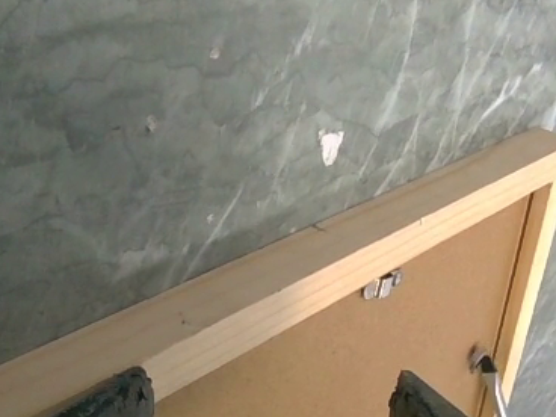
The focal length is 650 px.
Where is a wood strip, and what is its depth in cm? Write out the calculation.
Pixel: (209, 321)
Endpoints: (130, 308), (169, 394)
Apparent size = √((169 − 130)² + (394 − 308)²) = 94 px
Actual size ≈ 2.4 cm
Distance from the camera = focal length × actual size / apparent size = 650 × 2.4 / 94 = 16.6 cm
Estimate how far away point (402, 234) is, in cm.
20.5
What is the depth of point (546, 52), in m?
0.26
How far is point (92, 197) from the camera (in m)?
0.14
